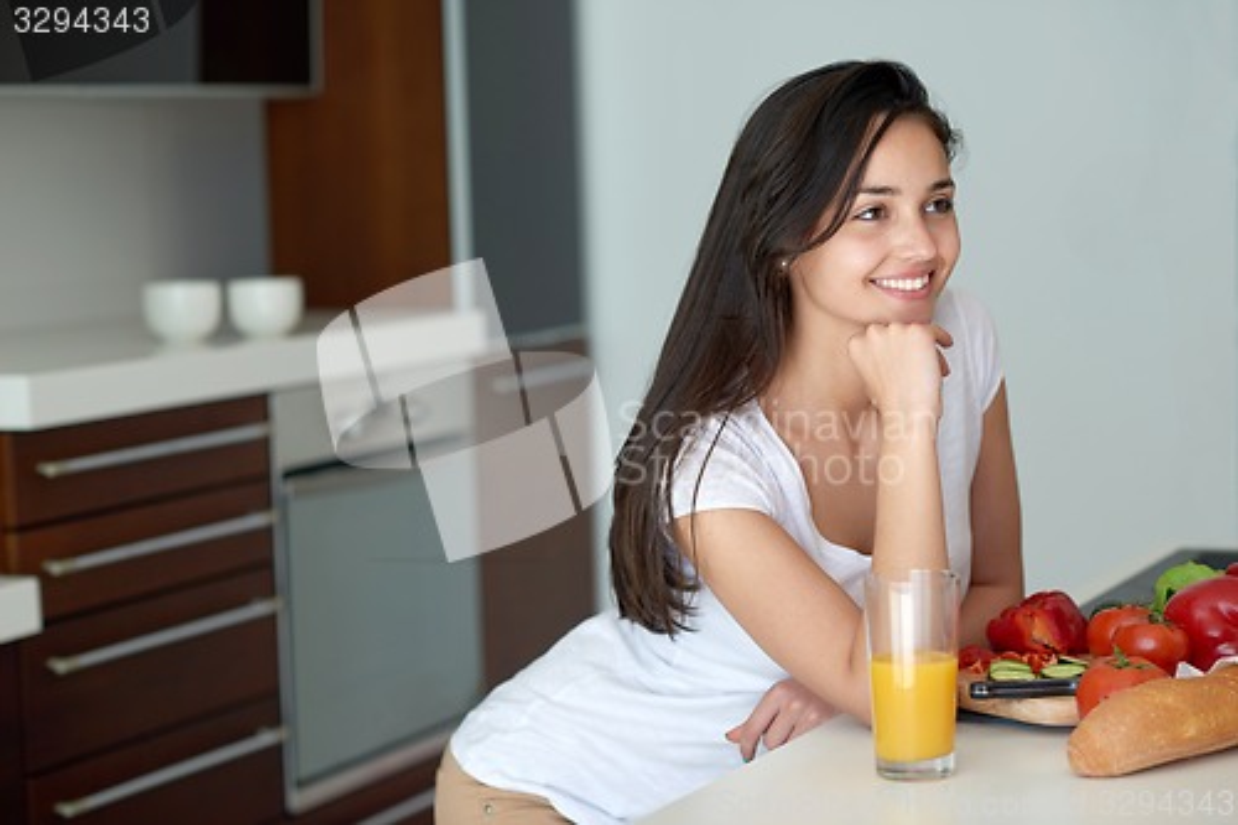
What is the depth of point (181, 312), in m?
4.75
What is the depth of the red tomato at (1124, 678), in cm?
244.3
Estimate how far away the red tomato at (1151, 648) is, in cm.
254.9
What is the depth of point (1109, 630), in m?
2.59
